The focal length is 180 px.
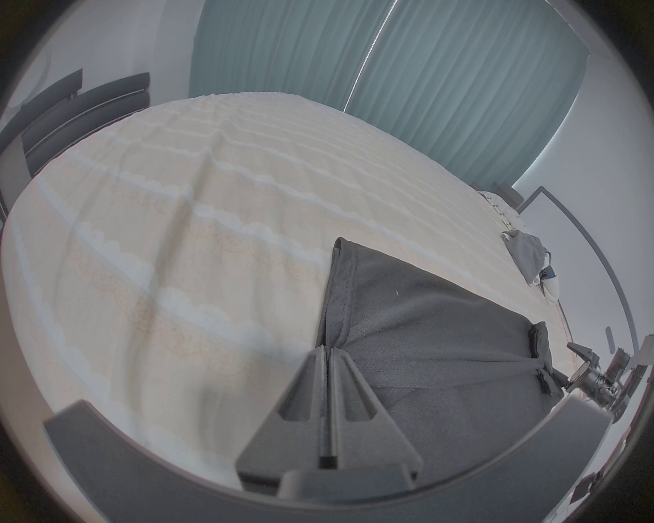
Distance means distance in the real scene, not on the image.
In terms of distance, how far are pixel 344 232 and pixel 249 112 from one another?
0.427 m

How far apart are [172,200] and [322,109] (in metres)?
0.903

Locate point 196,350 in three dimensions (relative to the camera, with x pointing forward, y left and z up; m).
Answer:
(0.077, 0.071, -0.049)

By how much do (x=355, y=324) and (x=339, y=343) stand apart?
2.0 centimetres

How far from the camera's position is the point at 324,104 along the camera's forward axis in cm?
110.9

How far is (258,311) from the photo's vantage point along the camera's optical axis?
103 mm

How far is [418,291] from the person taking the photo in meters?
0.149

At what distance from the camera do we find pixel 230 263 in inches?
4.49

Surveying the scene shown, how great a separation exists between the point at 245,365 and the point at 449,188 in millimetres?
769

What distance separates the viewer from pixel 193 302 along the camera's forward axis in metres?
0.090

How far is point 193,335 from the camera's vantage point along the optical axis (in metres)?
0.080

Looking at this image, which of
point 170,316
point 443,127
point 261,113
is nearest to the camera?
point 170,316

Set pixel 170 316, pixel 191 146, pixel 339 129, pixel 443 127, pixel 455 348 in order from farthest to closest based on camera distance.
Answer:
pixel 443 127, pixel 339 129, pixel 191 146, pixel 455 348, pixel 170 316

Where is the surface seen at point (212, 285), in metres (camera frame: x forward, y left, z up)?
(0.100, 0.073, -0.015)

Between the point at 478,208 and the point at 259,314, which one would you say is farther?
the point at 478,208

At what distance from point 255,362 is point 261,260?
0.069 meters

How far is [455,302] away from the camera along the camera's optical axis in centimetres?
16.0

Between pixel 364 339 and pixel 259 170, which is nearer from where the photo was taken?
pixel 364 339

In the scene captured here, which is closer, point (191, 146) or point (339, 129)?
point (191, 146)

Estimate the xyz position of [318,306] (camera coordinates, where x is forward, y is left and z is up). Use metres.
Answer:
(0.119, 0.005, -0.031)

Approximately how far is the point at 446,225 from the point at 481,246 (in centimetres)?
14.3

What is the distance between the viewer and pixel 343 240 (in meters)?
0.153

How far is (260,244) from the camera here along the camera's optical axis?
5.19 inches
